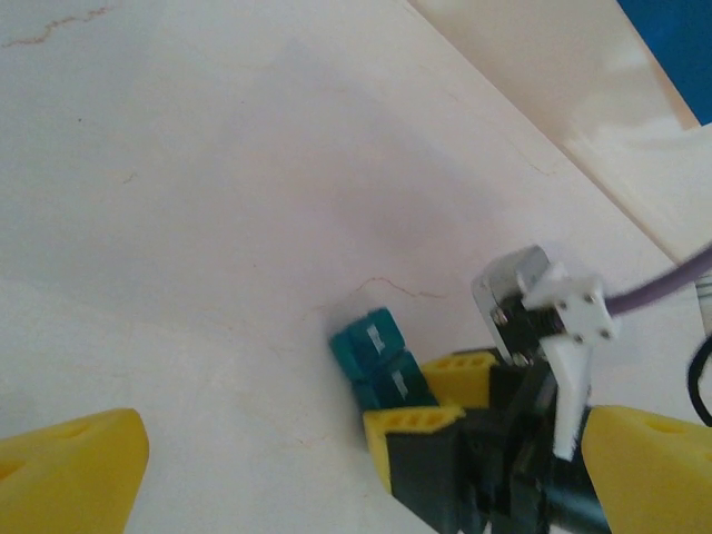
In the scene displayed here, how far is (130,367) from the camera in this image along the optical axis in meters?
0.187

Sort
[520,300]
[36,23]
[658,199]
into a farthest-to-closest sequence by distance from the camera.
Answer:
[658,199], [36,23], [520,300]

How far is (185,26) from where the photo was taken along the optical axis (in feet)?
0.833

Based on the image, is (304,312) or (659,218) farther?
(659,218)

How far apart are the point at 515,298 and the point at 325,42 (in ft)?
0.830

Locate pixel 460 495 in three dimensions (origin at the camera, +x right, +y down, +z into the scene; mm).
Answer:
(46, 101, 191)

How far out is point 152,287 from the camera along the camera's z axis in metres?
0.202

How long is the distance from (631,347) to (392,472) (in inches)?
17.39

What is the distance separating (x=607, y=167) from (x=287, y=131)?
0.510 meters

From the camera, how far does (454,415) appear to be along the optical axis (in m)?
0.201

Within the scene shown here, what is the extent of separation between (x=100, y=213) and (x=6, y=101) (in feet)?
0.193

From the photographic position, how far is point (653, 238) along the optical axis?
725mm

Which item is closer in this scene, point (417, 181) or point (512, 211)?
point (417, 181)

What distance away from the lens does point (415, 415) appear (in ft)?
0.704

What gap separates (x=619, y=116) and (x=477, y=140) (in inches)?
9.16

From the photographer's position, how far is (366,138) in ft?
1.067

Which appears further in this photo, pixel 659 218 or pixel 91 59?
pixel 659 218

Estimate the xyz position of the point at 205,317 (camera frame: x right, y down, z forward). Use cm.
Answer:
(-7.4, 2.5, 21.3)

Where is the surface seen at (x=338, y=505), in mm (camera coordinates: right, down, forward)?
(-9, 126, 229)

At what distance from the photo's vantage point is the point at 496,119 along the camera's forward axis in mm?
464

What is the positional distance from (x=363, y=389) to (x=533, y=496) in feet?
0.337

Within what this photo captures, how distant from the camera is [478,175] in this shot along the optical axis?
410 mm

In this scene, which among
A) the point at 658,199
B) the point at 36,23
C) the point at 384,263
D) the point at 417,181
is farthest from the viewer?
the point at 658,199
